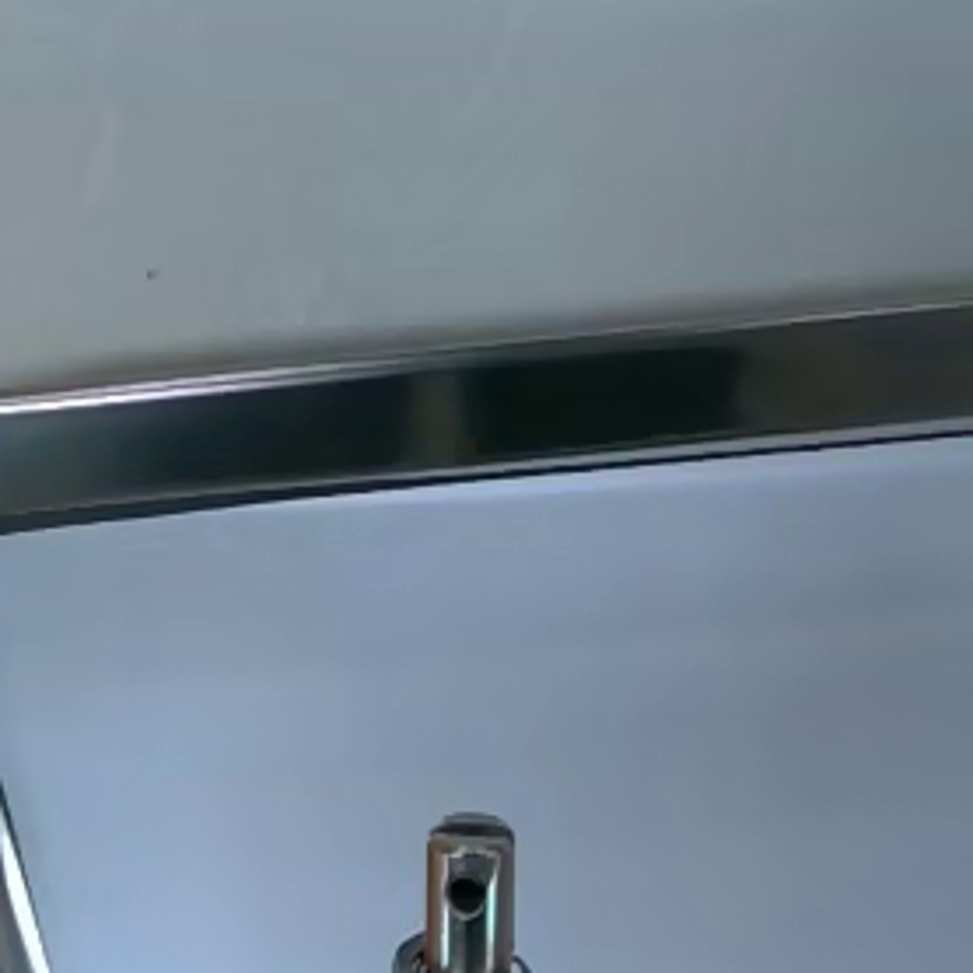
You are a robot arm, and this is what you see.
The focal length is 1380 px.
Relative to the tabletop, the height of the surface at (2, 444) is 2.9 centimeters.
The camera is 15.9 centimeters above the tabletop.
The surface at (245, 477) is 2.9 centimeters above the tabletop.
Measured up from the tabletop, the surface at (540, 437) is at 3.0 centimeters.
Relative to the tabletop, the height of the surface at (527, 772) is 0.0 centimeters.
